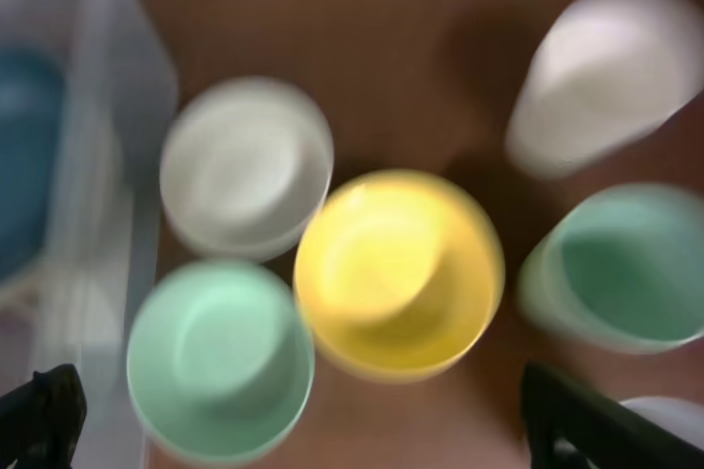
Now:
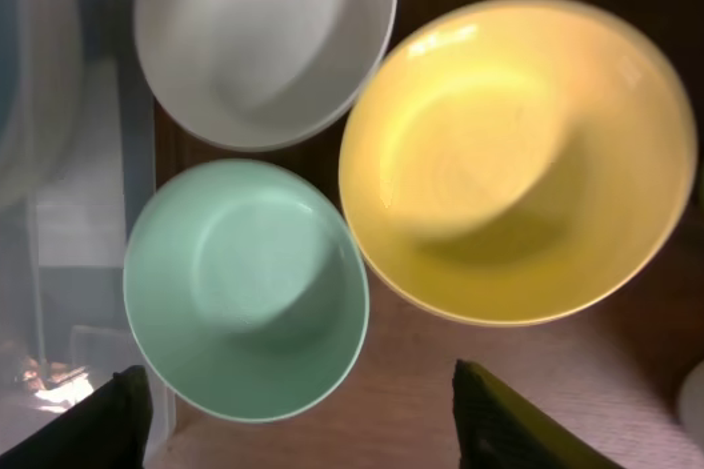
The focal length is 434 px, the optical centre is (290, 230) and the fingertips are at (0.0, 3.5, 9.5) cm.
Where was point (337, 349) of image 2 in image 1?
[287, 409]
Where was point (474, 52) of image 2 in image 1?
[380, 204]
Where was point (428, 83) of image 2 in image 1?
[354, 222]
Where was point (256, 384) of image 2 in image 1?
[222, 438]
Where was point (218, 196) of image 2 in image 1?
[201, 291]
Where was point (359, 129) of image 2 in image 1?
[308, 249]
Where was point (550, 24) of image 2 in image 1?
[421, 190]
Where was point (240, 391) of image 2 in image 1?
[210, 442]
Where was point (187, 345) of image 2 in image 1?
[168, 408]
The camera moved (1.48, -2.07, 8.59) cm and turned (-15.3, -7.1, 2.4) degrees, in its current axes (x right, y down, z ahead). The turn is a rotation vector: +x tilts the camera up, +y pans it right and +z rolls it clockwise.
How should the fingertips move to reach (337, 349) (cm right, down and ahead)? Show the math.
Same point in image 1: (287, 409)
Lens distortion: small
Without the rotation = (287, 409) rotated by (15.3, 7.1, -2.4) degrees = (344, 284)
Parallax in y = 284 - 349 = -65 px
Pixels from centre = 284 - 230 = 54 px
Depth = (focal length · move down - pixels from centre · move ahead) / parallax = (434 · (-2.07) - 54 · 8.59) / (-65) = (-898.38 - 463.86) / (-65) = -1362.24 / (-65) = 21.0 cm
Right of the camera = (x - centre x) · depth / focal length = (337 - 290) · 21.0 / 434 = 2.3 cm
Down from the camera = (y - centre y) · depth / focal length = (349 - 230) · 21.0 / 434 = 5.8 cm
From the fingertips = (right, down, depth) - fingertips = (2.3, 5.8, 21.0) - (0.0, 3.5, 9.5) = (2.3, 2.3, 11.5) cm
Between the fingers? no
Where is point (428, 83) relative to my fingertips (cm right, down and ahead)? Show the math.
Same point in image 1: (354, 222)
Lens distortion: small, but the point shifts too little to triangulate reliably
Depth by eye ≈ 20.1 cm
Right of the camera = (x - centre x) · depth / focal length = (428 - 290) · 20.1 / 434 = 6.4 cm
Down from the camera = (y - centre y) · depth / focal length = (83 - 230) · 20.1 / 434 = -6.8 cm
From the fingertips = (right, down, depth) - fingertips = (6.4, -6.8, 20.1) - (0.0, 3.5, 9.5) = (6.4, -10.3, 10.6) cm
Between the fingers? no
